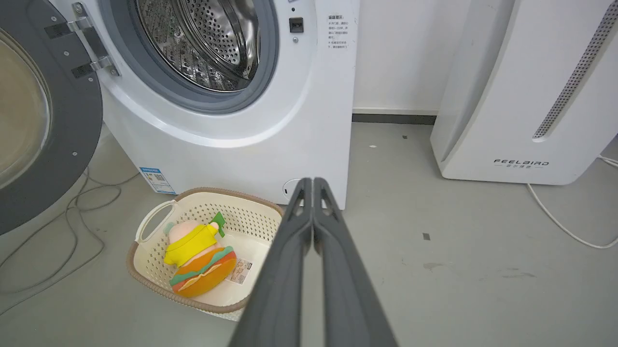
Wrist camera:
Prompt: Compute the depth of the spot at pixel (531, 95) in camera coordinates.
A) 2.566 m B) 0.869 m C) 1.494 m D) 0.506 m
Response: D

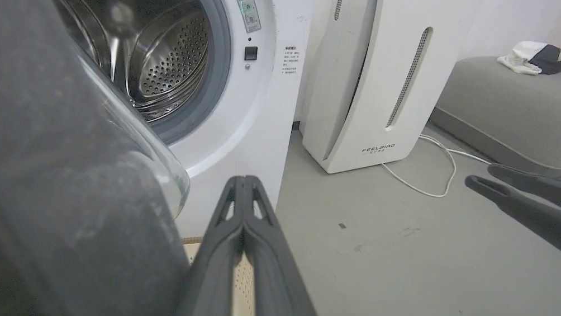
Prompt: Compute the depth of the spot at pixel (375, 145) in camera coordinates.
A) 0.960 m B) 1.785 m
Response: A

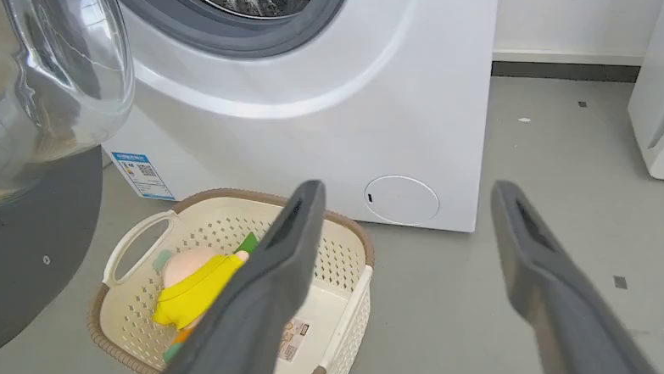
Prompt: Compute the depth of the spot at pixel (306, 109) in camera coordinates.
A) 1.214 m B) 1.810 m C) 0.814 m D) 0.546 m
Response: D

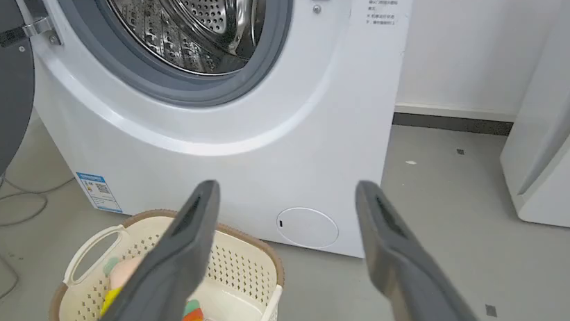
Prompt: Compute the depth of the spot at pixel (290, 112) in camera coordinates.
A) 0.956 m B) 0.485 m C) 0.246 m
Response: B

